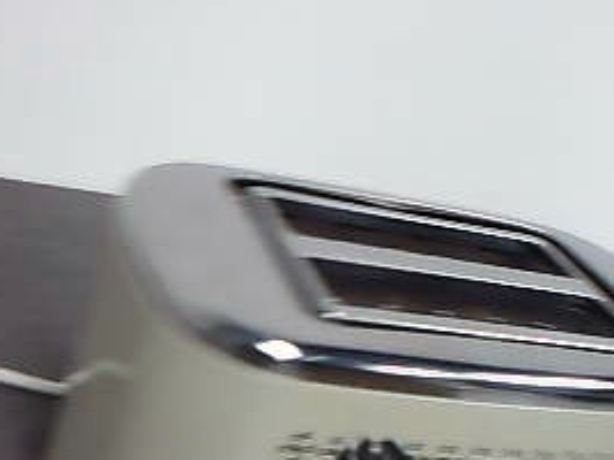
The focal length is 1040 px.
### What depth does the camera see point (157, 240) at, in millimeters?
356 mm

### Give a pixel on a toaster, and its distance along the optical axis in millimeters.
(332, 415), 319 mm

